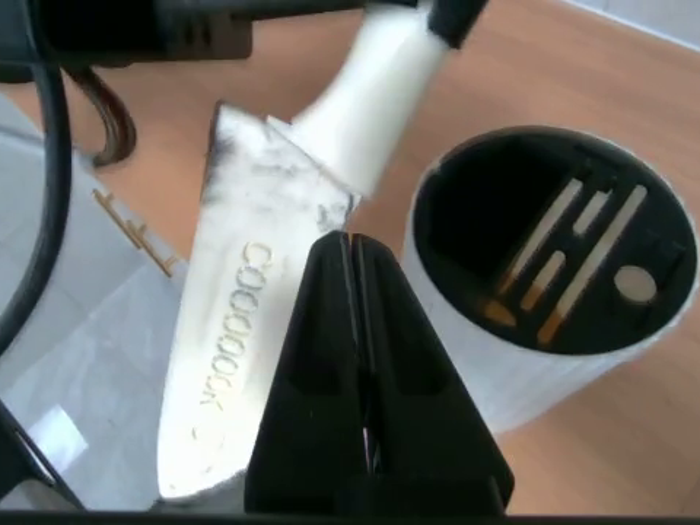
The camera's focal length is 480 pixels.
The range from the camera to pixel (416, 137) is 59.5 centimetres.
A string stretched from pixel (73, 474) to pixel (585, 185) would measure 140.9 centimetres.
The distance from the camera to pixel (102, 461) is 121.2 centimetres.
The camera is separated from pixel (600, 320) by 24.8 centimetres.
